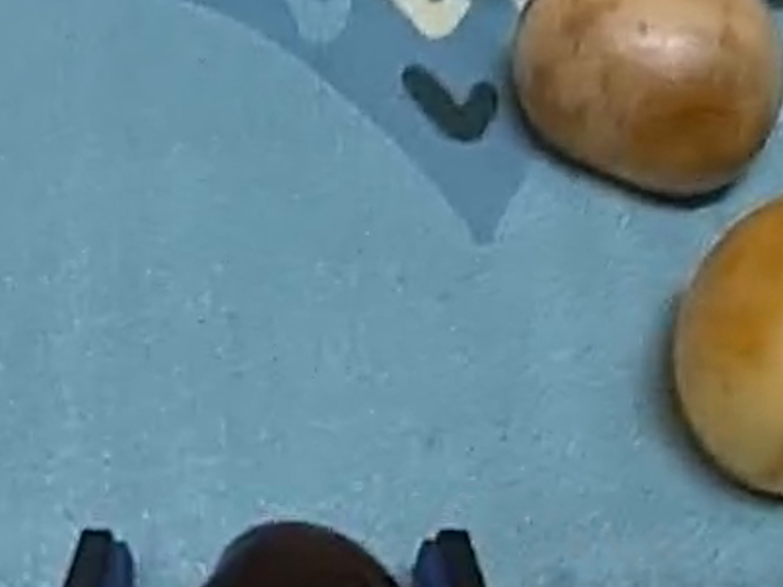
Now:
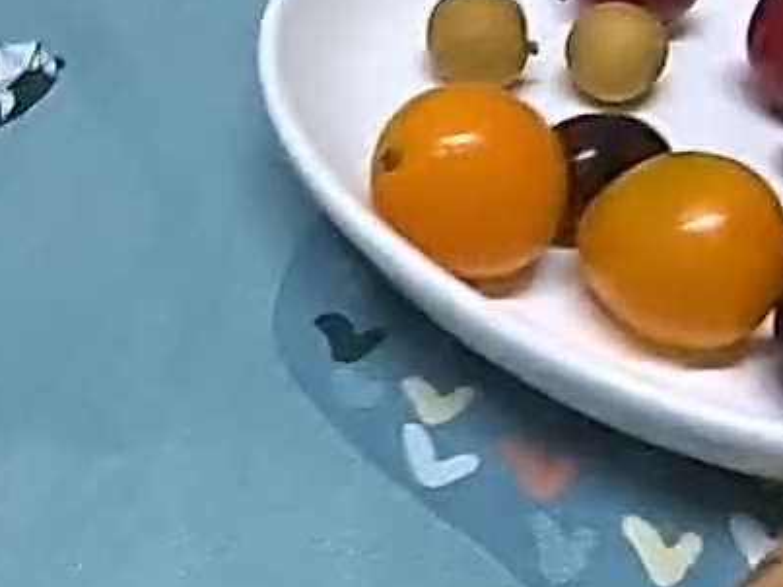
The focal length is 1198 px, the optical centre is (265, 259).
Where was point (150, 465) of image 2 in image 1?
out of view
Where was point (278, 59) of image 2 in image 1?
out of view
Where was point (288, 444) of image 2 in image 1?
out of view
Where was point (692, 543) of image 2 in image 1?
out of view
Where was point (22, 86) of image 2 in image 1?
out of view
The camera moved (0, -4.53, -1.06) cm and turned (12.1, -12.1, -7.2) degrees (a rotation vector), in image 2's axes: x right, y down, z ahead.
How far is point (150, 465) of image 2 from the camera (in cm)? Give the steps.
In image 1: out of view, so can't triangulate
Estimated depth: about 21.1 cm
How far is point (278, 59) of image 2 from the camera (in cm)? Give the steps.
In image 1: out of view, so can't triangulate
Estimated depth: about 25.9 cm
